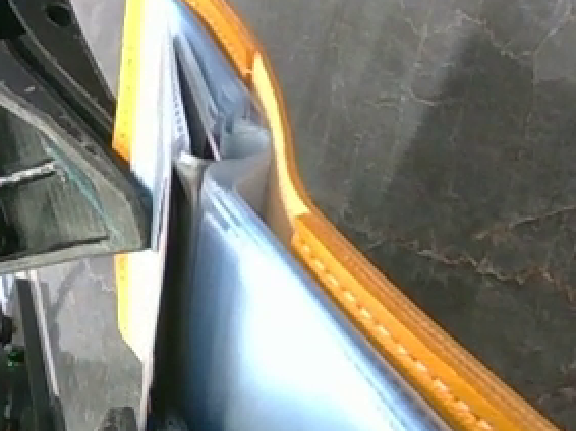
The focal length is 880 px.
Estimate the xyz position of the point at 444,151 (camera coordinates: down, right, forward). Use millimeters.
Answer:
(-13, 32, 197)

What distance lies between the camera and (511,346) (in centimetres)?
16.6

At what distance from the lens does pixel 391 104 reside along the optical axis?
0.719 feet

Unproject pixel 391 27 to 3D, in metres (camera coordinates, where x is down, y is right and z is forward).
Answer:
(-0.045, 0.024, 0.226)

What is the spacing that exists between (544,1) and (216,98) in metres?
0.07

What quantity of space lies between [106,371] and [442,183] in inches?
9.46

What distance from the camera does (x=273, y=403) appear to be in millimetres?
121

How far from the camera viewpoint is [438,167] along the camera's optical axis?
0.647 ft

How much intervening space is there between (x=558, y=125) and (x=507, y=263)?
1.03 inches

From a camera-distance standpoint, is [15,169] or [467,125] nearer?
[467,125]

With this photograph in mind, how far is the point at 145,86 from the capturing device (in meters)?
0.18

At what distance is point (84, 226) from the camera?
0.21 metres

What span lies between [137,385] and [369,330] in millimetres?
252

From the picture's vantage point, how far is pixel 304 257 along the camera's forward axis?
12.5 centimetres

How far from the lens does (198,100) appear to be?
16.0 centimetres

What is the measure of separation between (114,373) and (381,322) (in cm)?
28.4

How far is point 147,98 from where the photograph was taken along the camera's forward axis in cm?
18.1

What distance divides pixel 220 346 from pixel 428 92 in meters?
0.10

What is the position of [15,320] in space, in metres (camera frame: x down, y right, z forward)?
(0.068, -0.179, 0.555)
